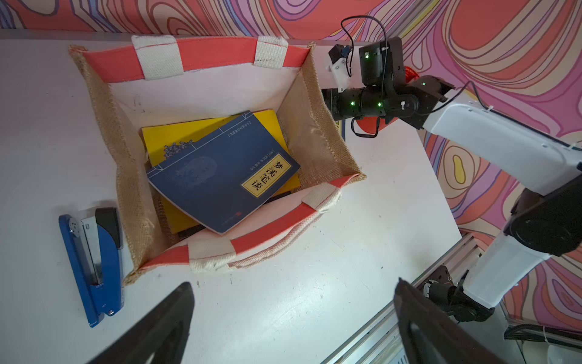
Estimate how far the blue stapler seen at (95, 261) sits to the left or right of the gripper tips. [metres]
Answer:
left by 0.290
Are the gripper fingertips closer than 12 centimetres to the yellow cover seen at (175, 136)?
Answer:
No
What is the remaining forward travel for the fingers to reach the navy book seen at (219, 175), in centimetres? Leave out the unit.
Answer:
19.9
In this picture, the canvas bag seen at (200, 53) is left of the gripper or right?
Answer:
left
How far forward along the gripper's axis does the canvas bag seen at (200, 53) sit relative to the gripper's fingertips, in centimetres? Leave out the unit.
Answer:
19.5
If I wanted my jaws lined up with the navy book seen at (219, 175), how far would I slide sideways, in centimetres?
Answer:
left by 10.2
